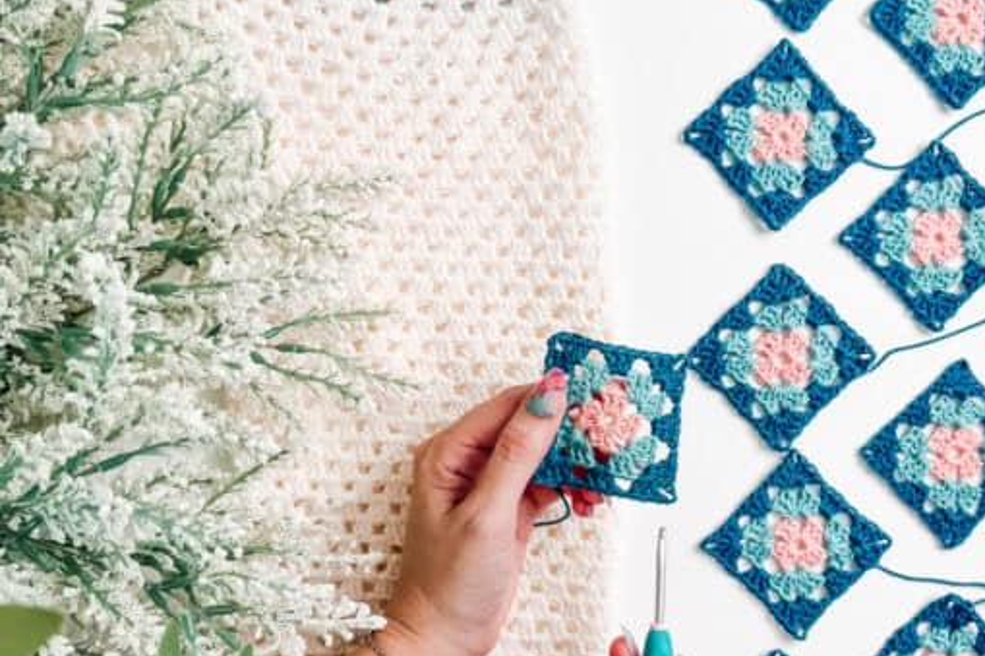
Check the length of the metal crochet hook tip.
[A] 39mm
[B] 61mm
A
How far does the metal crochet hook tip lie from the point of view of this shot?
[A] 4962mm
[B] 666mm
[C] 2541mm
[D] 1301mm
B
